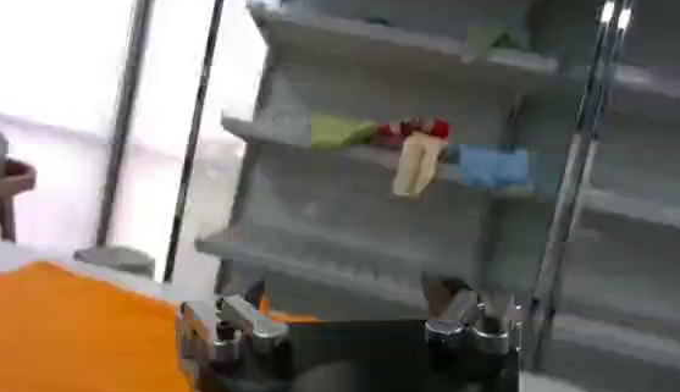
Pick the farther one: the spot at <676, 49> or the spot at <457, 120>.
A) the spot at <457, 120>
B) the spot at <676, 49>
A

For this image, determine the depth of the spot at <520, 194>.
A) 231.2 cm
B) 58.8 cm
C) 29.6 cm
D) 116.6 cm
D

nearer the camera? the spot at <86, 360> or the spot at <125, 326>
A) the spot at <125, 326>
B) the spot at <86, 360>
B

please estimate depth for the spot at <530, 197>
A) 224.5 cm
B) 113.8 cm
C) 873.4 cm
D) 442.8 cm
B

